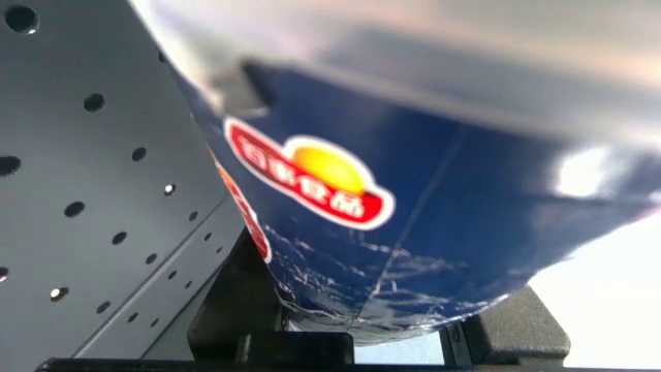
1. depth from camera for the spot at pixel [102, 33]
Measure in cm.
8.6
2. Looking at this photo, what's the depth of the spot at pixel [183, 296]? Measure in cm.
18.3
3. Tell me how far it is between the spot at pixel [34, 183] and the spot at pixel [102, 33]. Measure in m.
0.043
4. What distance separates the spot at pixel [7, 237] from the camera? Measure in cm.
8.7
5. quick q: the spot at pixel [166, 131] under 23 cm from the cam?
yes
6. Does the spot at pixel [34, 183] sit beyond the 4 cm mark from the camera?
yes
